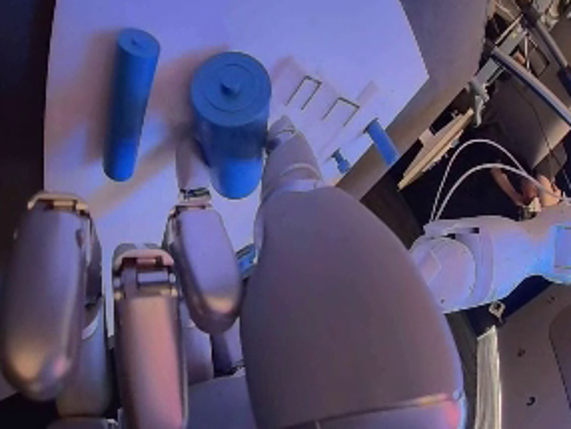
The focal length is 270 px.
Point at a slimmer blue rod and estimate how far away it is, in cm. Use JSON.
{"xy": [128, 98], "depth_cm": 8.2}
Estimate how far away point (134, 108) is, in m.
0.086
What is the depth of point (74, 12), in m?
0.062
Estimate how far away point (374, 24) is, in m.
0.156
